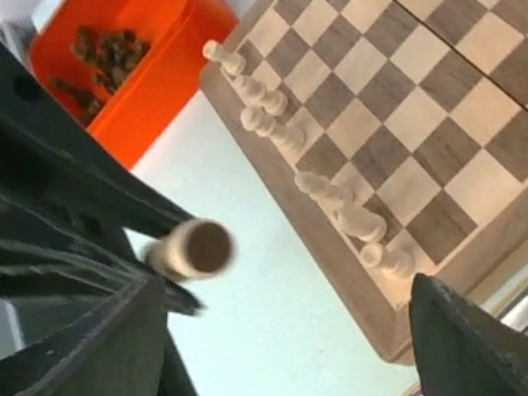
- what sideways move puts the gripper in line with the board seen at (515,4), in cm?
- That's 12.4 centimetres to the right.
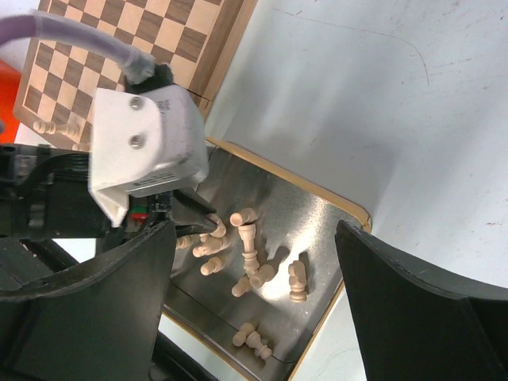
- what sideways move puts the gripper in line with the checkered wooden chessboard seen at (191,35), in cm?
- That's 6.7 centimetres to the left.
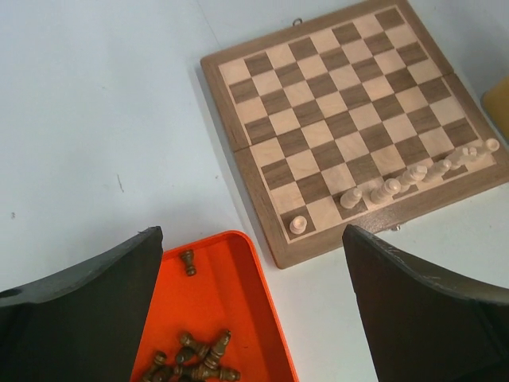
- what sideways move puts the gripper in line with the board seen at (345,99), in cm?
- That's 10.9 centimetres to the right.
